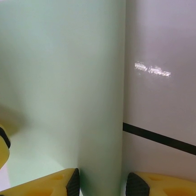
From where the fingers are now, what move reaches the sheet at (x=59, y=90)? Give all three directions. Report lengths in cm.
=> 2.4 centimetres left, then 4.2 centimetres up, then 1.4 centimetres forward
